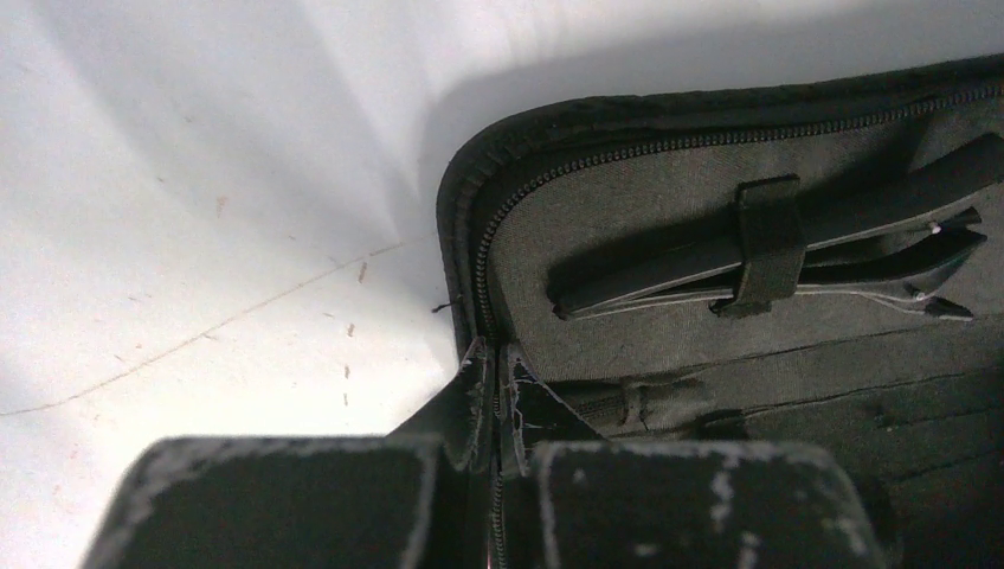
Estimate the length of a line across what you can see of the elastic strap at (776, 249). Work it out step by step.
Real size ≈ 1.7 cm
Edges: (740, 241), (804, 256)
Size in the image = √((804 − 740)² + (256 − 241)²) = 66 px
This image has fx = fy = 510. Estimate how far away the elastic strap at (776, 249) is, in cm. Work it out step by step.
Distance = focal length × real size / size in the image = 510 × 1.7 / 66 = 13.1 cm
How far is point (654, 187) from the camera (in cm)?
13.1
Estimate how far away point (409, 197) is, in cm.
12.9
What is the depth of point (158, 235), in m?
0.12
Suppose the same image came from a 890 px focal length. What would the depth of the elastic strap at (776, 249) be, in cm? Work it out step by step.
Distance = focal length × real size / size in the image = 890 × 1.7 / 66 = 22.9 cm
